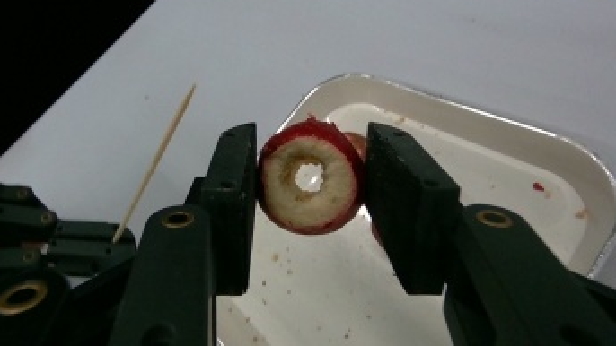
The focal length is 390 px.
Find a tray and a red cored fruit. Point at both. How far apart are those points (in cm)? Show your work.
Tray: pixel (324, 298), depth ~ 17.5 cm
Red cored fruit: pixel (308, 155), depth ~ 8.6 cm
Gap in the image plane ~ 7.2 cm
Depth gap = 17.5 - 8.6 = 8.9 cm
Distance = sqrt(gap in the image plane**2 + depth gap**2) = sqrt(7.2**2 + 8.9**2) = 11.4 cm
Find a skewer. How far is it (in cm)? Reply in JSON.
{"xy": [184, 103], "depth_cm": 31.7}
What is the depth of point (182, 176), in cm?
27.4
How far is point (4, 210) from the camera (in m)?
0.200
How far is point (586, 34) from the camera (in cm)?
18.6
